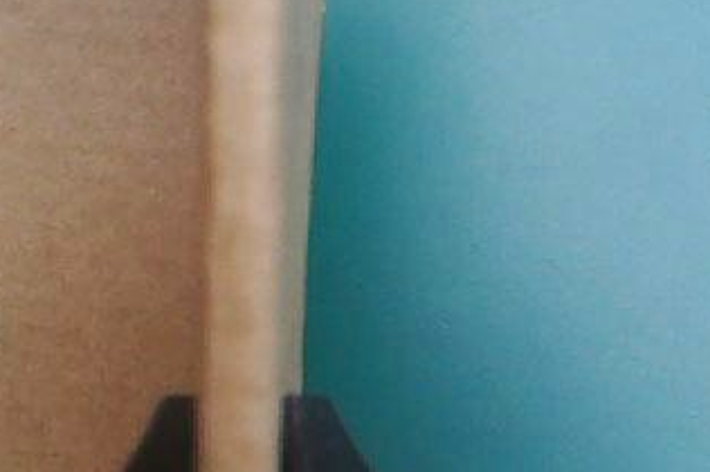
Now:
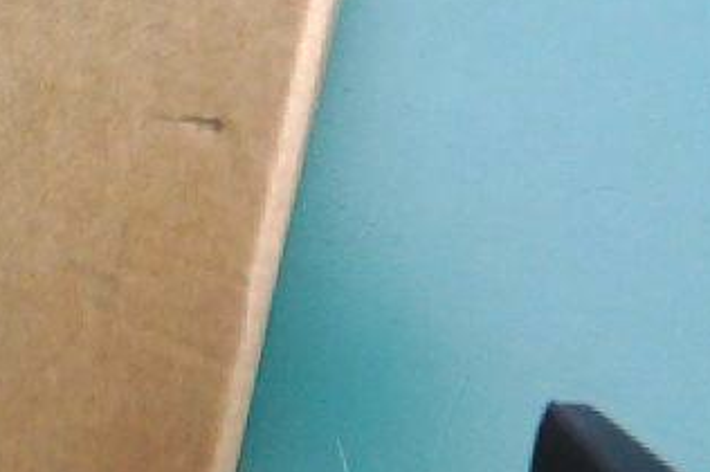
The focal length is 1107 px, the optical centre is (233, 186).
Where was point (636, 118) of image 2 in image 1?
out of view
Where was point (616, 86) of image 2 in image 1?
out of view
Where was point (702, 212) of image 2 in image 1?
out of view
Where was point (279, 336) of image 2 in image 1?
out of view
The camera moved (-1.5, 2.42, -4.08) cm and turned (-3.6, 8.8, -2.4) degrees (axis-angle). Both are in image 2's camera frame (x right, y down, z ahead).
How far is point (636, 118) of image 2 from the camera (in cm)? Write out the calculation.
Same point in image 1: out of view, so can't triangulate
Depth by eye ≈ 27.6 cm
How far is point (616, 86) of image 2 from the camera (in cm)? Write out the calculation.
Same point in image 1: out of view, so can't triangulate
Depth by eye ≈ 27.6 cm
